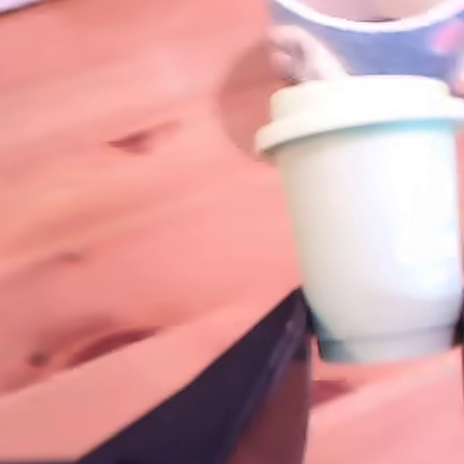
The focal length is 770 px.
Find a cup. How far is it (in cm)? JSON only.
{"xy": [364, 147], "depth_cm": 11.0}
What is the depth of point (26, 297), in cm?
27.6
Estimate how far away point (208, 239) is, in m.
0.290
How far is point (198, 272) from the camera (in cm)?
28.1
